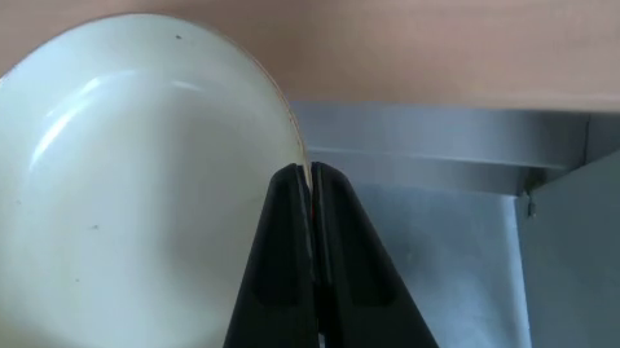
**Question:** what is distance of the spot at column 429, row 132 to the camera
**Answer:** Depth: 54.3 cm.

**Question:** Which is the far one, the cupboard door at column 608, row 278 or the spot at column 473, row 16?
**Answer:** That would be the cupboard door at column 608, row 278.

**Question:** Need depth of the spot at column 236, row 136 from the camera.
**Answer:** The depth is 15.8 cm.

**Question:** Going by depth from the camera, is the spot at column 320, row 45 the nearer one relative to the spot at column 69, row 309?
**Answer:** Nope

**Question:** Tell me how far into the scene the spot at column 23, row 83 sits, measured from the camera.
**Answer:** Its depth is about 15.6 cm.

**Question:** Give me the range from the camera to the spot at column 445, row 60.
**Answer:** The depth is 19.2 cm.

**Question:** The spot at column 236, row 136 is how far from the cupboard door at column 608, row 278?
**Answer:** About 36.7 cm.

